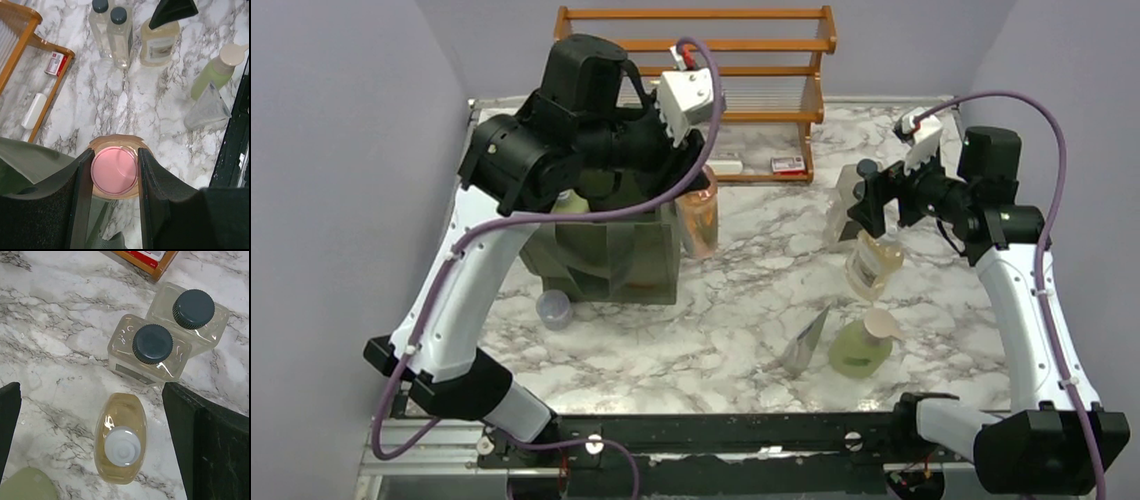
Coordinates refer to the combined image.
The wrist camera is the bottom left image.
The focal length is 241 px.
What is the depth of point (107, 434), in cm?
20.7
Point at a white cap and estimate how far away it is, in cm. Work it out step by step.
Location: (121, 436)
Endpoints: (122, 427), (122, 466)
Apparent size = 466 - 427 = 39 px
Actual size ≈ 3.1 cm
Distance from the camera = focal length × actual size / apparent size = 241 × 3.1 / 39 = 19.2 cm
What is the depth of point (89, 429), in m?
0.38
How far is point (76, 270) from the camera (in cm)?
41.9
